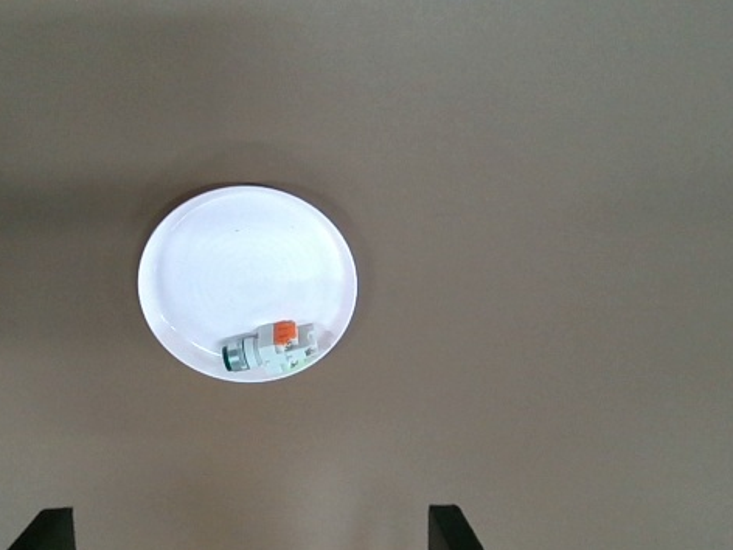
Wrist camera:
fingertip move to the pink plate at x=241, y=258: Left: 2.8 cm, up: 5.3 cm and forward: 35.7 cm
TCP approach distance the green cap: 35.6 cm
